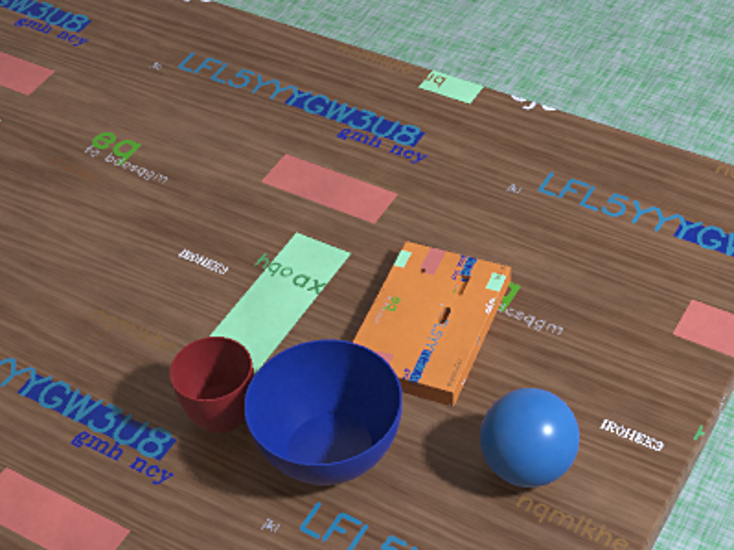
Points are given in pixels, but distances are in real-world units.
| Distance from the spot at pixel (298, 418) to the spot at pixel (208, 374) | 75 mm |
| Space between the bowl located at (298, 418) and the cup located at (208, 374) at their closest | 5 mm |
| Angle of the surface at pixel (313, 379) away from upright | 26 deg |
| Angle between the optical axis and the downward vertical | 43 deg |
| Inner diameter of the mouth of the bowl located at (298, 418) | 104 mm |
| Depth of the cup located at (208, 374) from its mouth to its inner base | 45 mm |
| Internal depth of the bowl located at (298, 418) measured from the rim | 54 mm |
